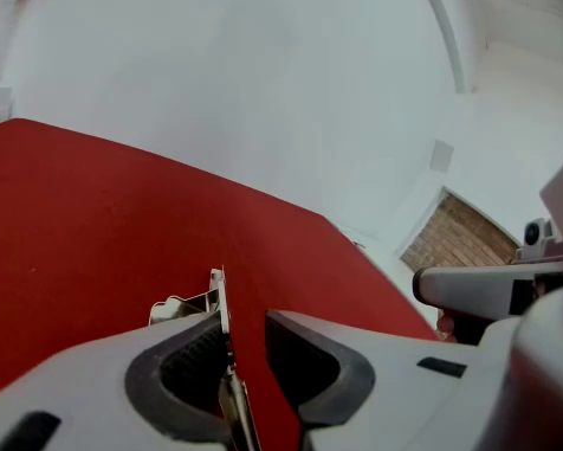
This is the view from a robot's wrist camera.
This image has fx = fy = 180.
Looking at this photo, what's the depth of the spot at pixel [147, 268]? Depth: 14.3 centimetres.
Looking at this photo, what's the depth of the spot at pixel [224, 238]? Depth: 26.4 centimetres.
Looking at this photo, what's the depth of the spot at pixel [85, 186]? Depth: 15.4 centimetres.
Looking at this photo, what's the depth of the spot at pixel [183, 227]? Depth: 22.6 centimetres.
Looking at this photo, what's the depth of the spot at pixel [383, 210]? Depth: 113.6 centimetres.
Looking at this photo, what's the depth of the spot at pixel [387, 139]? Depth: 78.7 centimetres.
